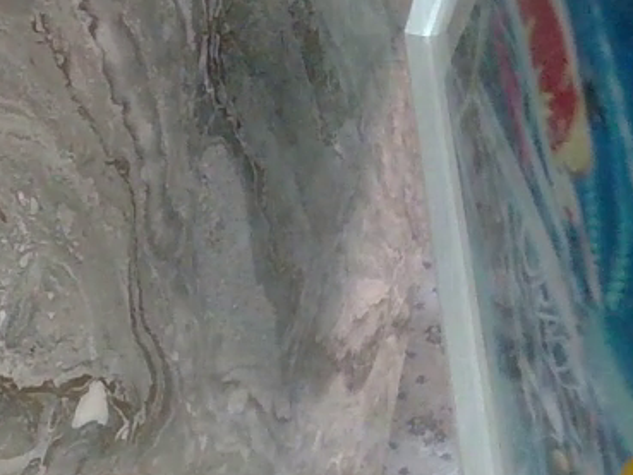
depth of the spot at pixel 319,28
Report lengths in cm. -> 40.3 centimetres
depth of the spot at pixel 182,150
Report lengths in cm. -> 28.1 centimetres
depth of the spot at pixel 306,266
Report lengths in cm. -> 44.2 centimetres
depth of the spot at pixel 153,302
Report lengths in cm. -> 27.7 centimetres
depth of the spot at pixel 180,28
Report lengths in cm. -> 26.7 centimetres
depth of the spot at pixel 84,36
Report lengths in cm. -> 21.5 centimetres
